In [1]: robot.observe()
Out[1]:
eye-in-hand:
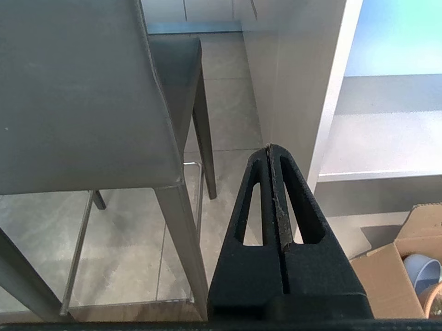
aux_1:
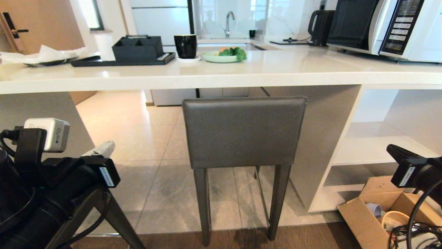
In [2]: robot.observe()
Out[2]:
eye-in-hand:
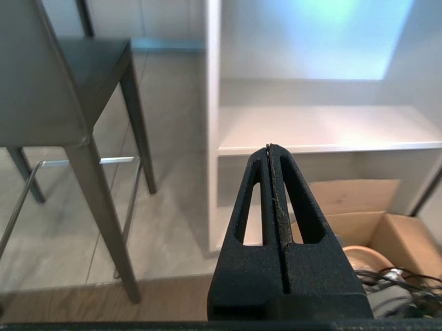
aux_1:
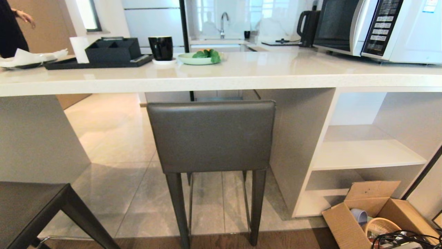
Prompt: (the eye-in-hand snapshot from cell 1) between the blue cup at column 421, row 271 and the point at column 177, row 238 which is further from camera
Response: the blue cup at column 421, row 271

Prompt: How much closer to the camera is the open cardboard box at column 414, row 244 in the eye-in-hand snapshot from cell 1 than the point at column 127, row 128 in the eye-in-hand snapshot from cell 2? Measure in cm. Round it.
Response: 84 cm

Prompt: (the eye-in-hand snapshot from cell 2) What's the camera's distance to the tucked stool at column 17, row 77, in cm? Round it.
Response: 42 cm

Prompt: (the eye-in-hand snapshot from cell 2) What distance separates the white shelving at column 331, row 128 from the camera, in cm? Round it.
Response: 68 cm

